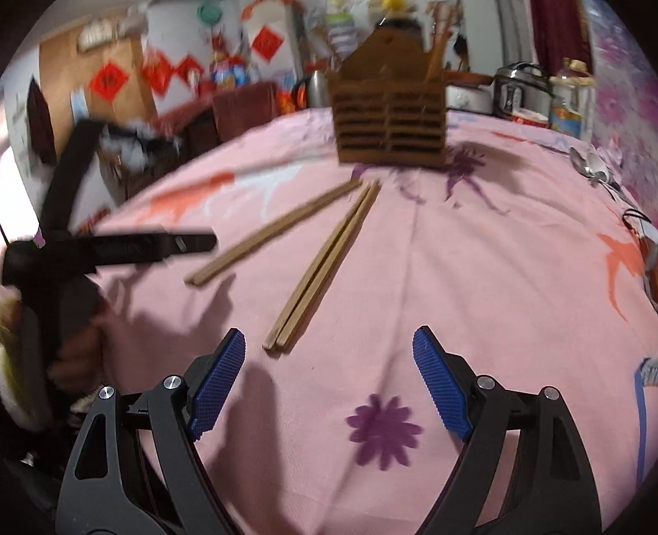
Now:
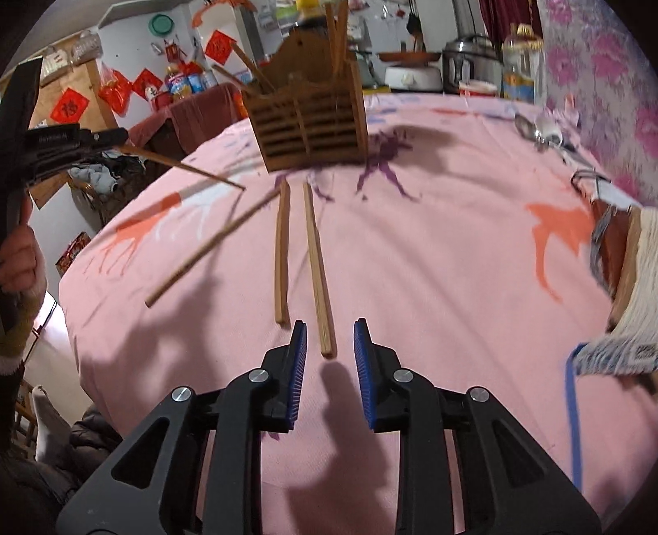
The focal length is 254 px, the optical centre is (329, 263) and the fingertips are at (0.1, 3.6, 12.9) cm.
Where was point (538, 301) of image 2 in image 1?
[609, 319]
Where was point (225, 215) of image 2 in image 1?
[294, 199]
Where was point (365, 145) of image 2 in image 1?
[444, 153]
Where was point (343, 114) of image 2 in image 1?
[429, 117]
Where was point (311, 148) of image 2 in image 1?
[392, 146]
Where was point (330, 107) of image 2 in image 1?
[416, 108]
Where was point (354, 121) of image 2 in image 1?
[440, 127]
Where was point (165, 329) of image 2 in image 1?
[219, 310]
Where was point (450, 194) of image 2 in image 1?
[533, 213]
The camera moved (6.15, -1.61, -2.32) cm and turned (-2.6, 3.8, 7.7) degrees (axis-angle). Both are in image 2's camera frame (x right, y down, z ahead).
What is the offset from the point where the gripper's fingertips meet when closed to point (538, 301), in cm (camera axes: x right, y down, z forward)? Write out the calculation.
Match in image 1: (609, 319)
Lens distortion: too large to triangulate
Depth by eye ≈ 12.4 cm
Right of the camera ≈ 13.8 cm
Down from the camera ≈ 2.6 cm
From the fingertips = (right, down, depth) − fingertips = (13.8, 2.6, 12.4) − (0.1, 3.6, 12.9) = (13.7, -1.0, -0.5) cm
Would the fingertips close on that exact spot? no
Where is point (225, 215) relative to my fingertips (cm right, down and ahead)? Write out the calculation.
Match in image 1: (294, 199)
Lens distortion: too large to triangulate
Depth by eye ≈ 28.5 cm
Right of the camera ≈ -12.7 cm
Down from the camera ≈ -5.8 cm
From the fingertips = (right, down, depth) − fingertips = (-12.7, -5.8, 28.5) − (0.1, 3.6, 12.9) = (-12.8, -9.4, 15.6) cm
Would the fingertips close on that exact spot? no
